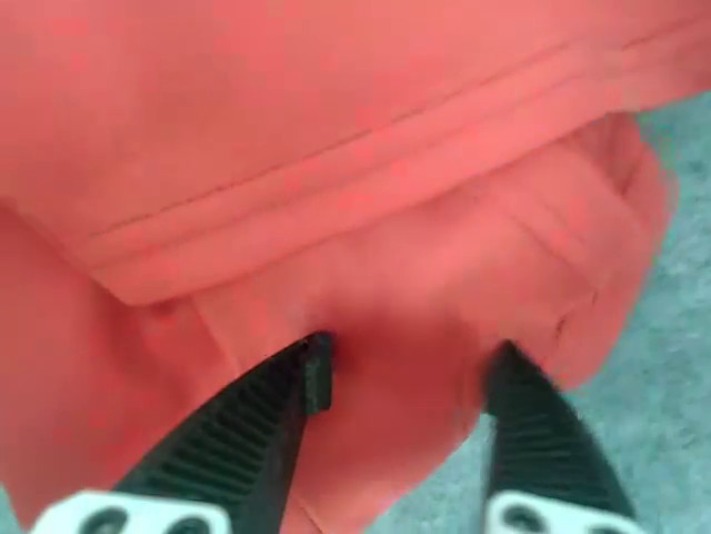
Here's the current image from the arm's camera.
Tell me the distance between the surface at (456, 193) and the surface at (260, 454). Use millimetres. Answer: 76
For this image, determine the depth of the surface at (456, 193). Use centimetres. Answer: 12.6
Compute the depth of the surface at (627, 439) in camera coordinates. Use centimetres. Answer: 16.0
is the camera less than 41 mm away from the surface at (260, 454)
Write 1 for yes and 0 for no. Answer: 0
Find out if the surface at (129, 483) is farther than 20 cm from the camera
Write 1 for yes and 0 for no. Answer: 0
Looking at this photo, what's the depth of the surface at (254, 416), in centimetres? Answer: 9.9
